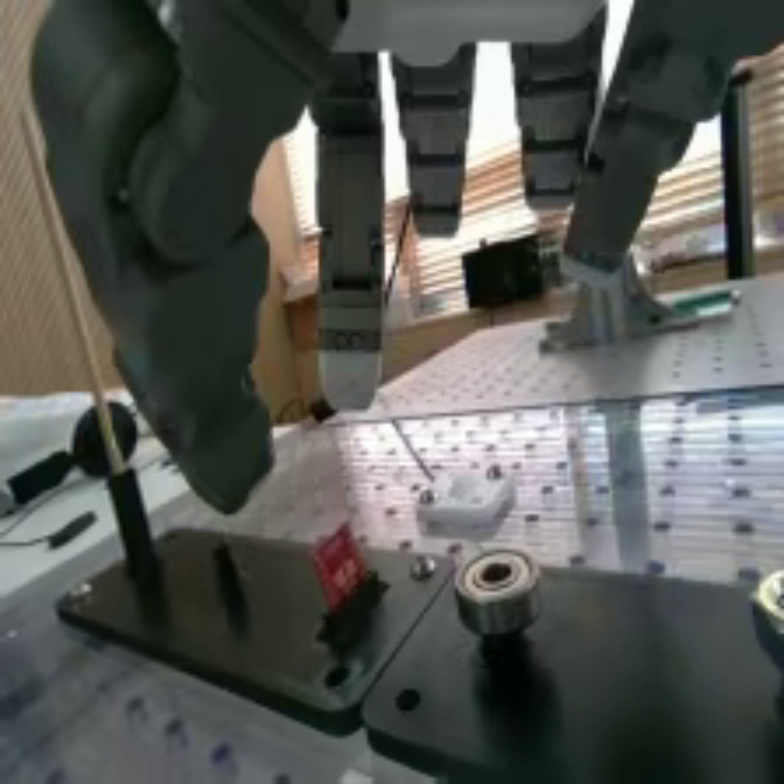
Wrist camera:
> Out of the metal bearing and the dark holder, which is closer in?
The metal bearing
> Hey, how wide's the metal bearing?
0.020 m
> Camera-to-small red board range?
0.167 m
